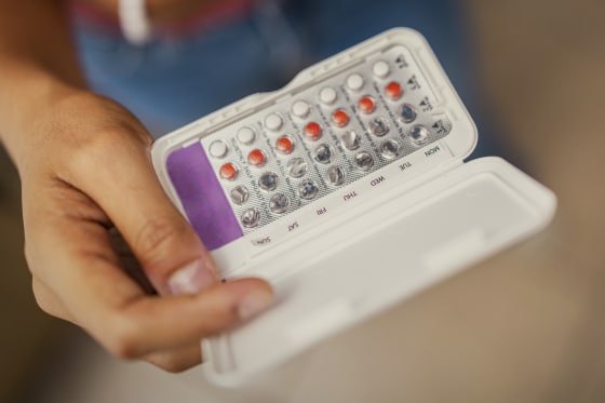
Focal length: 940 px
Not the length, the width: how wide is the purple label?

About 0.015 metres.

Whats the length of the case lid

About 0.117 metres.

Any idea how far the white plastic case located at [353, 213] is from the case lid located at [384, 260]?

About 0.025 metres.

